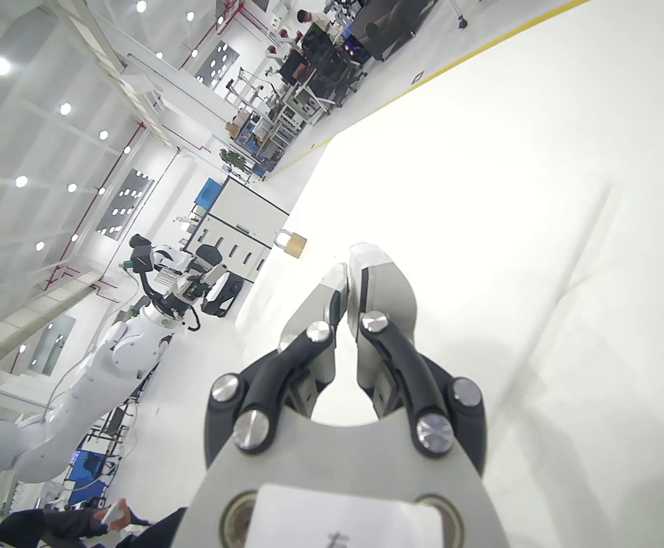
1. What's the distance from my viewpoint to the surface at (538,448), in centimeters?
11.1 cm
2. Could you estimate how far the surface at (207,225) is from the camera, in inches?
72.9 in
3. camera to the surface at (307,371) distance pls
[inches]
3.1 in
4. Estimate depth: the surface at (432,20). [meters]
2.759 m
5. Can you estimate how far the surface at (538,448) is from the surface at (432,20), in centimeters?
402.9 cm
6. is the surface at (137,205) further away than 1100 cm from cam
no
